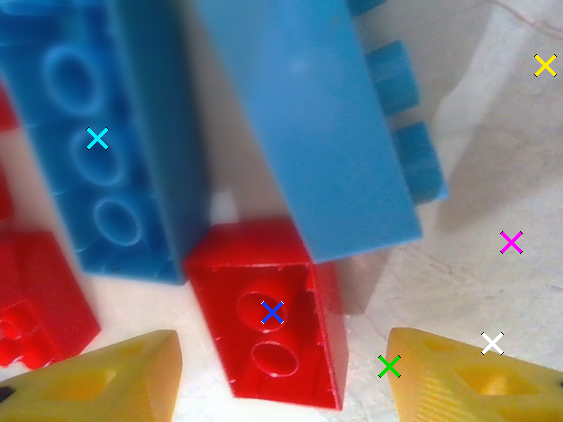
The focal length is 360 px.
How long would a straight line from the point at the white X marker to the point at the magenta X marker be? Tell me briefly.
3 cm or so.
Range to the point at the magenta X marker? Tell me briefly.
Around 8 cm.
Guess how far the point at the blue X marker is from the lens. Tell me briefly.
Looks like 9 cm.
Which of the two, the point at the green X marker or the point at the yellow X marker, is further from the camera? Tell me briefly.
It would be the point at the green X marker.
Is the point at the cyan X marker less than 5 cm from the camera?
no
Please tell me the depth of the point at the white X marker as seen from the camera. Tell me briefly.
Estimated at 10 cm.
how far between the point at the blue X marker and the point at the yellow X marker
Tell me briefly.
Around 8 cm.
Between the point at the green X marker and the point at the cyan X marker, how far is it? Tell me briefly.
About 9 cm apart.
